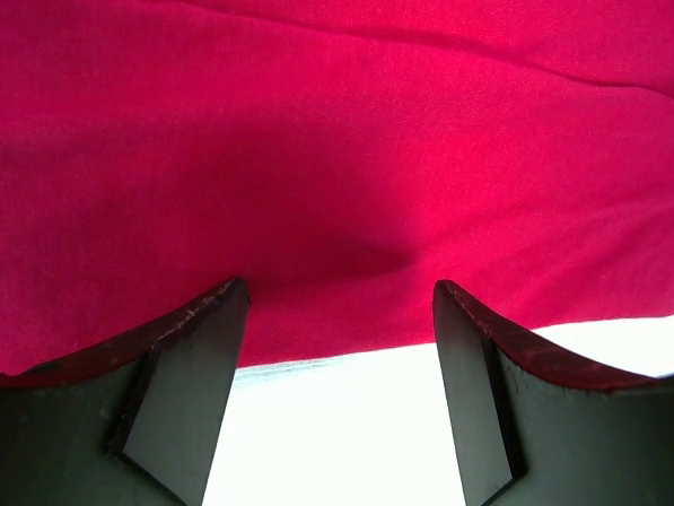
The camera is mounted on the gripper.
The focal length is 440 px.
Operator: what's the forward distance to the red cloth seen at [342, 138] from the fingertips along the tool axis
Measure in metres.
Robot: 0.029m.
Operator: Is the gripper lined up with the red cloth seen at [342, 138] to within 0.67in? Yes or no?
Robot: No.
